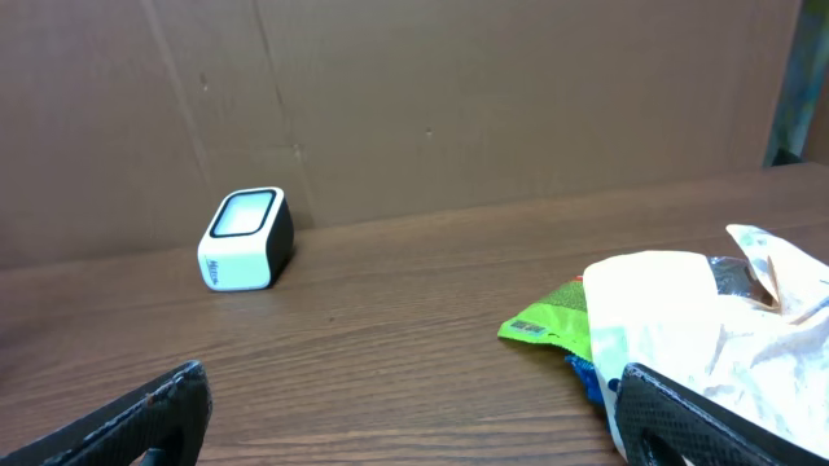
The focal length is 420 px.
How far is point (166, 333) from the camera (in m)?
0.454
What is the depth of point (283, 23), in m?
0.535
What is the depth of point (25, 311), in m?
0.552
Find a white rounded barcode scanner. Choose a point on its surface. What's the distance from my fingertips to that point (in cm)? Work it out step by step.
Where the fingertips would meet: pixel (409, 385), depth: about 9.5 cm
White rounded barcode scanner: pixel (246, 246), depth: about 49.0 cm
Forward = object depth - fingertip depth = 49.0 - 9.5 = 39.5 cm
Right of the fingertips: about -19.1 cm
Down from the fingertips: about -1.7 cm
Total distance = sqrt(forward^2 + right^2 + down^2) = sqrt(39.5^2 + (-19.1)^2 + (-1.7)^2) = 43.9 cm
